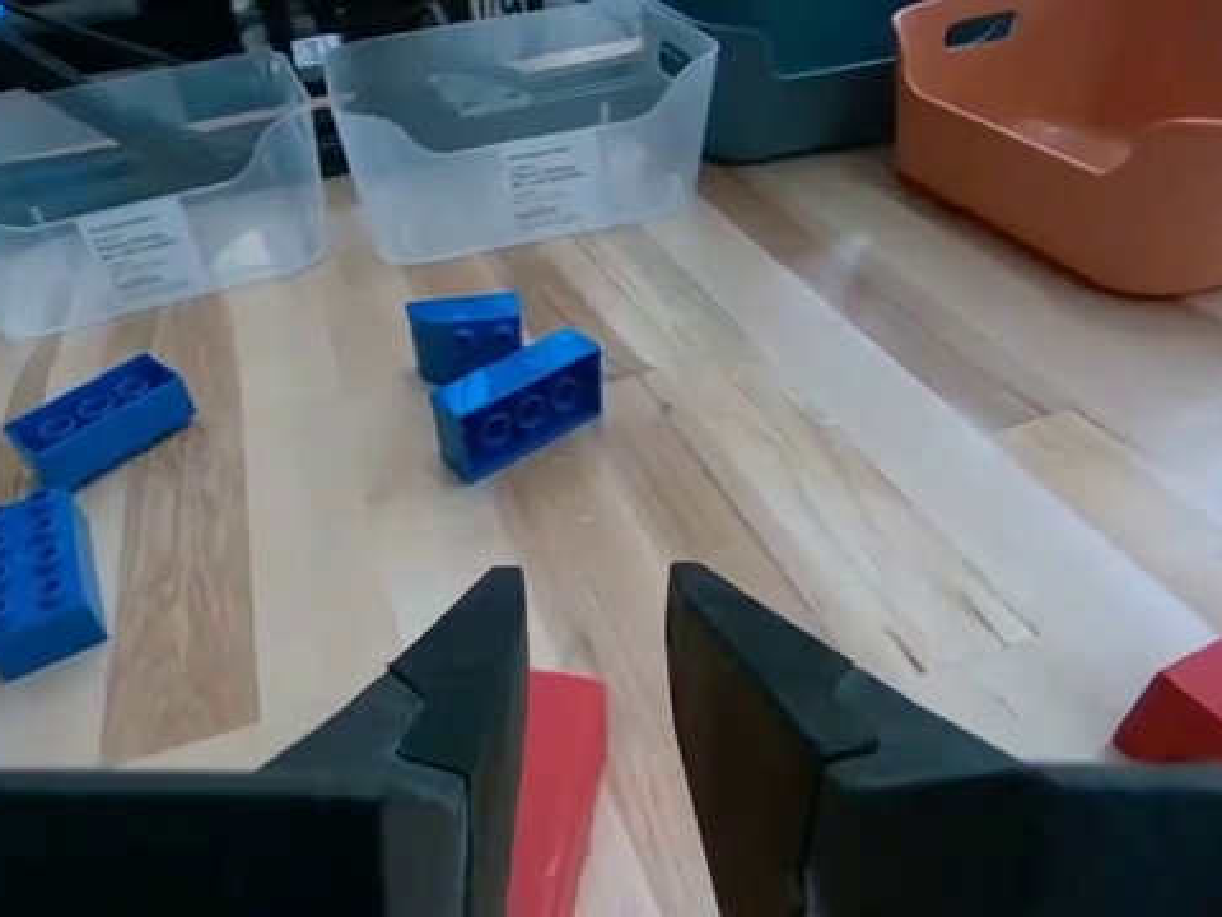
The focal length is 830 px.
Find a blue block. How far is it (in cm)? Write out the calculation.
Position in the image: (123, 408)
Edges: (27, 463), (182, 381)
Size in pixels = √((182 - 27)² + (463 - 381)²) = 175 px
True size ≈ 6.4 cm
Depth = focal length × true size / size in pixels = 830 × 6.4 / 175 = 30.4 cm
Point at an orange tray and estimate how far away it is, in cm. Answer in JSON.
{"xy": [1101, 115], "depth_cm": 46.3}
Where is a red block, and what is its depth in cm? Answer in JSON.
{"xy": [1220, 709], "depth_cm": 18.0}
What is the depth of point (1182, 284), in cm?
33.9
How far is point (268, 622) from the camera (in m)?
0.265
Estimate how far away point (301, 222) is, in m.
0.434
